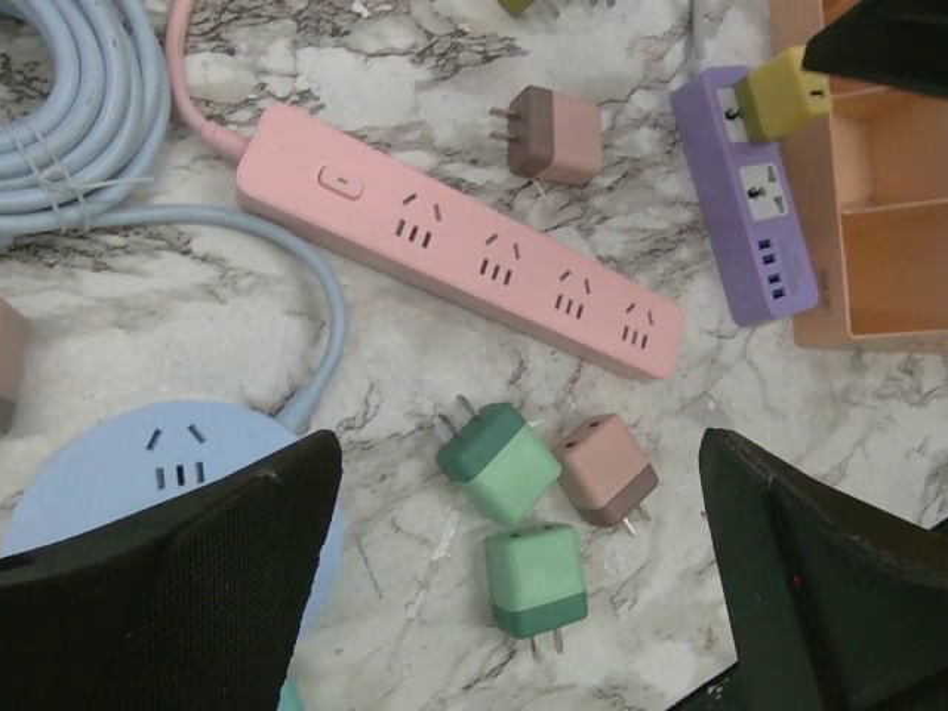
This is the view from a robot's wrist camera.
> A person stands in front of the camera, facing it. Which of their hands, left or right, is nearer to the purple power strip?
Left.
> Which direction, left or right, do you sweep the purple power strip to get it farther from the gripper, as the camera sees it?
Right.
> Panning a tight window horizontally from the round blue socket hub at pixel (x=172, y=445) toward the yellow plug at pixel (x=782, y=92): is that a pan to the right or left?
Right.
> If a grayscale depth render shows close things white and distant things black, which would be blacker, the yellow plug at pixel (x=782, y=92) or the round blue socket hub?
The yellow plug.
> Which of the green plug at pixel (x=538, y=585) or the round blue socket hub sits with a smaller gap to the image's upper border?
The round blue socket hub.
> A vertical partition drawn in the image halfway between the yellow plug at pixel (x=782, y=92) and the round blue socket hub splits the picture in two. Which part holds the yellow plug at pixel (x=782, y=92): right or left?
Right.
